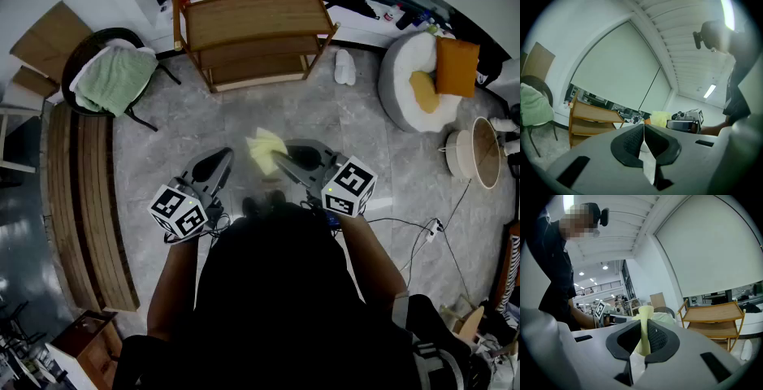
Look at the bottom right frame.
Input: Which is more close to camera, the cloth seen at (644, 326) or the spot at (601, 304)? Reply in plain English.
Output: Depth-wise, of the cloth seen at (644, 326) and the spot at (601, 304), the nearer is the cloth seen at (644, 326).
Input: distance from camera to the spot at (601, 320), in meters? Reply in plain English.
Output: The spot at (601, 320) is at a depth of 0.174 meters.
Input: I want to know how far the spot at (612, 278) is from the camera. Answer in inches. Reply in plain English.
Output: The depth of the spot at (612, 278) is 254.8 inches.
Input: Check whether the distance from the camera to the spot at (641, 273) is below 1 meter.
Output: No.
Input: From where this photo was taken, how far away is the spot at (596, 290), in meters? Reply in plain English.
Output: The spot at (596, 290) sits 5.705 meters from the camera.
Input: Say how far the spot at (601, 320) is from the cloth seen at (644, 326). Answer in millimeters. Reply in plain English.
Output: The cloth seen at (644, 326) lies at a distance from the spot at (601, 320) of about 185 millimeters.
